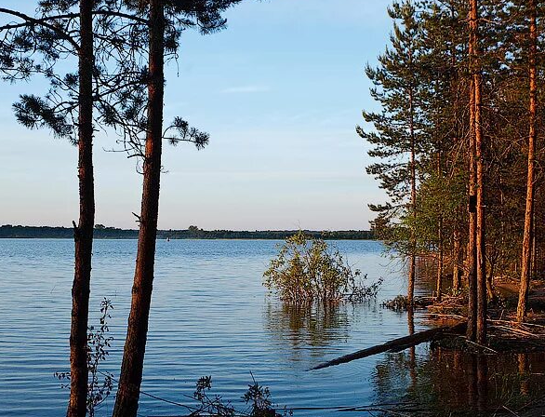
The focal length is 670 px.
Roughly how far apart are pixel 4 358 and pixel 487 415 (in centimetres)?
1456

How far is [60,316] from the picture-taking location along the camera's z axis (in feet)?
99.8

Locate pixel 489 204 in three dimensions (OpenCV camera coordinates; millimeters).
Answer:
(9368, -191, 29134)

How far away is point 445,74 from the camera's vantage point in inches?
975

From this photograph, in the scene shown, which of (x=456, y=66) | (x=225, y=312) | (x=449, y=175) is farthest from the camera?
(x=225, y=312)

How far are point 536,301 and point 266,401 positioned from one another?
66.3ft

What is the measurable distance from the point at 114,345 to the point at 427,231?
13911mm

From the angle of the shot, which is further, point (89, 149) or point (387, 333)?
point (387, 333)

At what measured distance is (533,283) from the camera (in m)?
38.4

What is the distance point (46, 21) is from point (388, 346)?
13.9 metres

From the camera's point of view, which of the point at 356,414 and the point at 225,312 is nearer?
the point at 356,414

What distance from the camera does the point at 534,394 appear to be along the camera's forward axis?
14.2 meters

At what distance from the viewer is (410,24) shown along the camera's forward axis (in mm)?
23057

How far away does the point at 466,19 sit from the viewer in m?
20.0

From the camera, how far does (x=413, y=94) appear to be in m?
37.4

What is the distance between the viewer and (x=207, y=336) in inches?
1006

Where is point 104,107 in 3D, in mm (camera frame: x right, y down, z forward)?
(-2497, -1501, 9879)

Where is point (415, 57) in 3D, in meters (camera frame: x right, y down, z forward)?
(7.73, -8.19, 36.15)

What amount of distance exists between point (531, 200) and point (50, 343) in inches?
661

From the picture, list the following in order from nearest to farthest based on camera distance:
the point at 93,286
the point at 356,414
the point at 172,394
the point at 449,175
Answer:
the point at 356,414
the point at 172,394
the point at 449,175
the point at 93,286

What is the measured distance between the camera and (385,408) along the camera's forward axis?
13.8 m

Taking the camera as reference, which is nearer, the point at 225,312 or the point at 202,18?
the point at 202,18

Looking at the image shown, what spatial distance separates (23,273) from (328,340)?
141 ft
